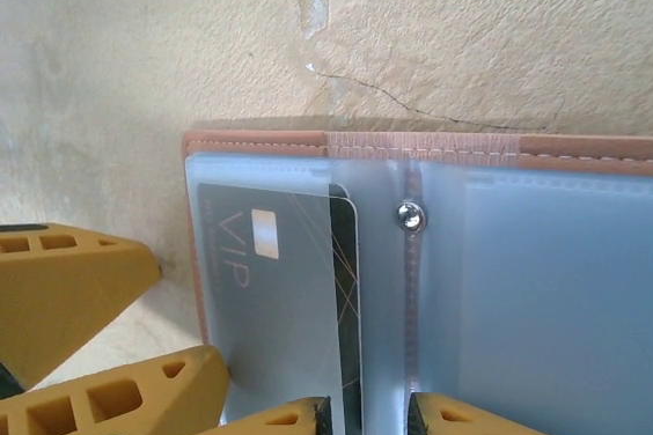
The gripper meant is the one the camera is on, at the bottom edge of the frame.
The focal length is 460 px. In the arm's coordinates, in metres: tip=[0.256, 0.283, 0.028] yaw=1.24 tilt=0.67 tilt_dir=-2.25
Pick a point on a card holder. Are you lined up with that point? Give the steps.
Card holder: pixel (463, 149)
Going straight down, the gripper lands at: (385, 403)
Error right in the image ≈ 0.011 m
Error up in the image ≈ 0.054 m
Image right, in the arm's axes = (cos(yaw), sin(yaw)) = (cos(1.24), sin(1.24)) = (0.325, 0.946)
Image up, in the arm's axes = (-sin(yaw), cos(yaw)) = (-0.946, 0.325)
Move = error right · image right + error up · image up = 0.011 · (0.325, 0.946) + 0.054 · (-0.946, 0.325) = (-0.048, 0.028) m
Target = tip + move = (0.256, 0.283) + (-0.048, 0.028) = (0.208, 0.311) m
Length of the move = √((-0.048)² + 0.028²) = 0.056 m
Lined up (within 0.02 m)? 0.056 ≥ 0.02, so no
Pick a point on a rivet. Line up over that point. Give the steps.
Rivet: pixel (409, 215)
Going straight down, the gripper lands at: (385, 403)
Error right in the image ≈ 0.004 m
Error up in the image ≈ 0.041 m
Image right, in the arm's axes = (cos(yaw), sin(yaw)) = (cos(1.24), sin(1.24)) = (0.325, 0.946)
Image up, in the arm's axes = (-sin(yaw), cos(yaw)) = (-0.946, 0.325)
Move = error right · image right + error up · image up = 0.004 · (0.325, 0.946) + 0.041 · (-0.946, 0.325) = (-0.037, 0.017) m
Target = tip + move = (0.256, 0.283) + (-0.037, 0.017) = (0.219, 0.300) m
Length of the move = √((-0.037)² + 0.017²) = 0.041 m
Lined up to begin with (within 0.02 m)? 0.041 ≥ 0.02, so no
